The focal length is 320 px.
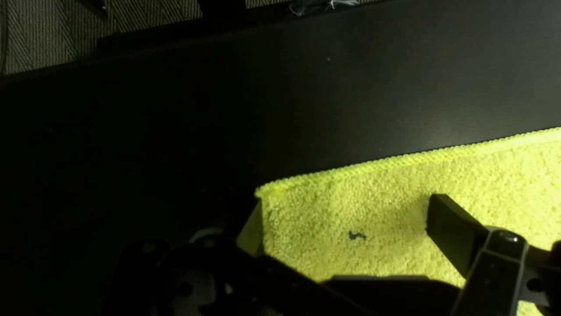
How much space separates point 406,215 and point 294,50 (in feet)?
0.316

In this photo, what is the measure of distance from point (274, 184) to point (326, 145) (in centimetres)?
3.1

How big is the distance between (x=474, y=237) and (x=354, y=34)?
9.8 cm

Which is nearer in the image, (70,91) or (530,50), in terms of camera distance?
(70,91)

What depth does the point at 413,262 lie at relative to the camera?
0.537 ft

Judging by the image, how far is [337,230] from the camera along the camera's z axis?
0.517 ft

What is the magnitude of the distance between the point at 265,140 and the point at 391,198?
68 millimetres

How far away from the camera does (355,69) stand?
147 mm

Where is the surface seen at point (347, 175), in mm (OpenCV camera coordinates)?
(31, 8, 154)

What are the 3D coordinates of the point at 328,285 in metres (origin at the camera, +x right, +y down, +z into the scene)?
(0.013, 0.036, 0.091)

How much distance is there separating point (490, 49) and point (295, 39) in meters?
0.096

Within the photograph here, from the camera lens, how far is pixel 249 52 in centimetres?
14.0

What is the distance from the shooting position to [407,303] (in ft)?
0.281

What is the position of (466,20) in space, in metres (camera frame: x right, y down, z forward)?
(0.087, -0.065, 0.151)

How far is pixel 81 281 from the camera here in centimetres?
14.4

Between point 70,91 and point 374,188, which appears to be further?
point 374,188

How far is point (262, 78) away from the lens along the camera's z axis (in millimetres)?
142

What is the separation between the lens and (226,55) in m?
0.138

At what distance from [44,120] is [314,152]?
0.379ft

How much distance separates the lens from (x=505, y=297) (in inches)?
3.10
